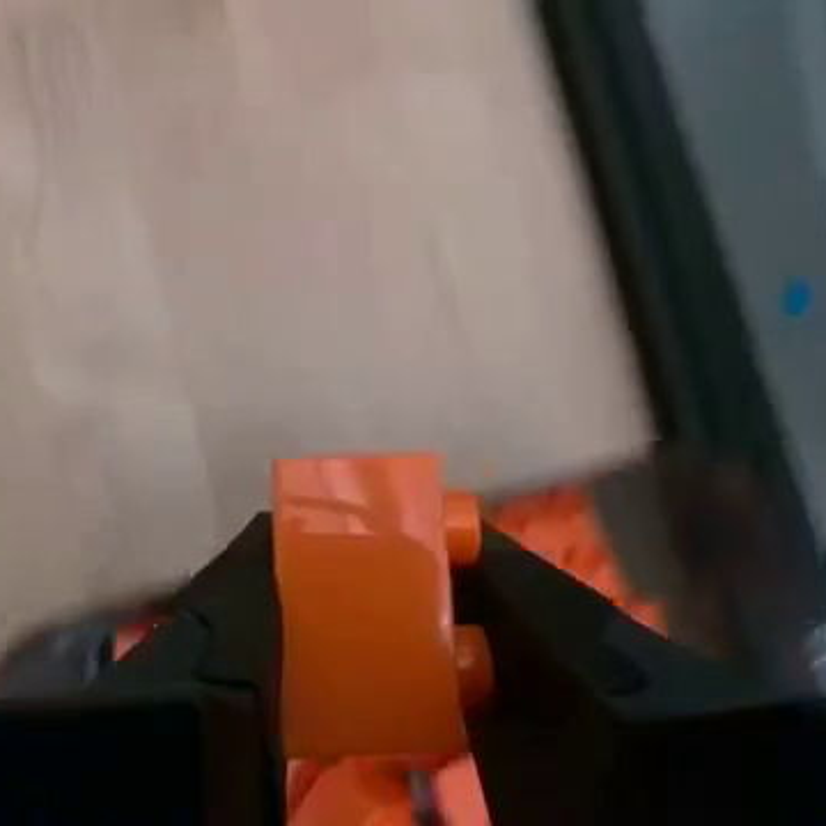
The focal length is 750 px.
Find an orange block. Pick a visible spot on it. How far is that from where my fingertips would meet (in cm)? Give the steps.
Where the fingertips would meet: pixel (378, 541), depth ≈ 10.9 cm
Orange block: pixel (356, 517), depth ≈ 8.0 cm
Forward = object depth − fingertip depth = 8.0 − 10.9 = -2.9 cm
Right of the fingertips ≈ -0.5 cm
Down from the fingertips ≈ -0.8 cm
Straight-line distance = √(forward² + right² + down²) = √((-2.9)² + (-0.5)² + (-0.8)²) = 3.0 cm
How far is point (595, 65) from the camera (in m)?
0.264
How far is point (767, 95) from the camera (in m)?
1.202
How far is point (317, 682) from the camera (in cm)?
7.6
